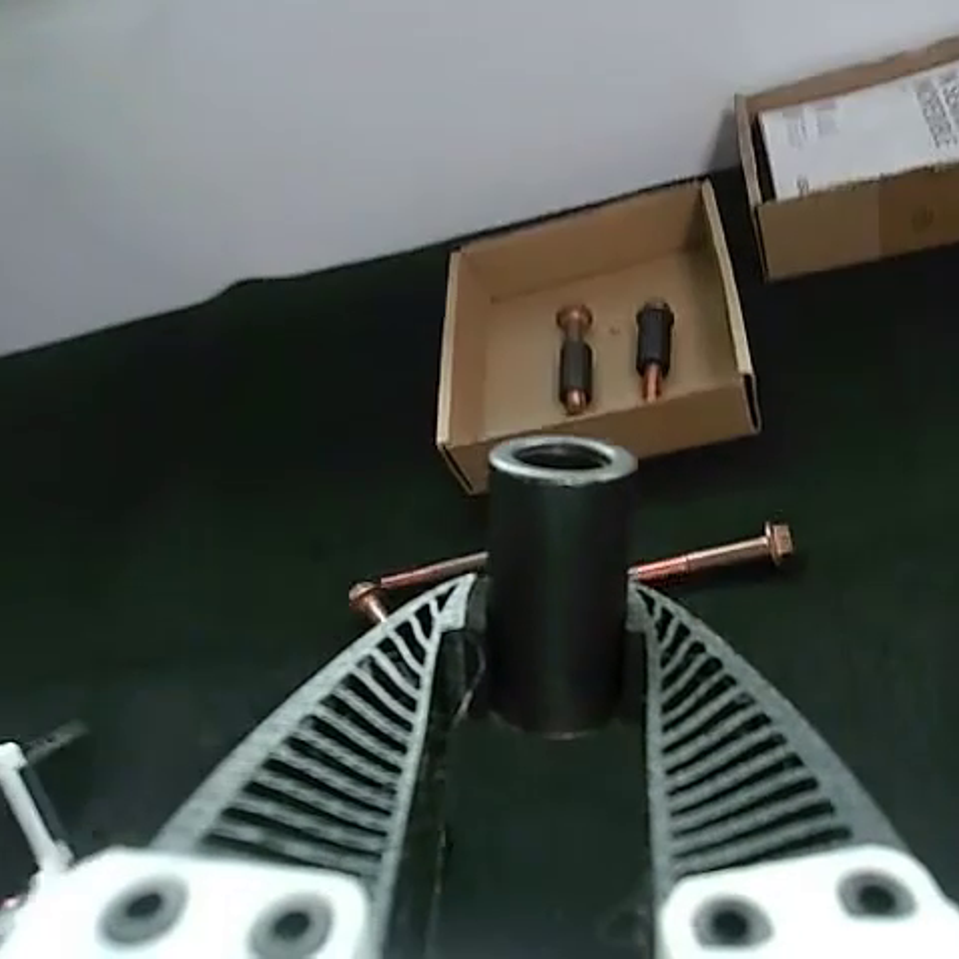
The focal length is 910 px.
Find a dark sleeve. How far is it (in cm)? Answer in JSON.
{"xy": [560, 582], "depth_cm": 12.0}
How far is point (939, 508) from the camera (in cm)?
38.4
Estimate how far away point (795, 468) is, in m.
0.420
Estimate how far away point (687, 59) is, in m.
0.524
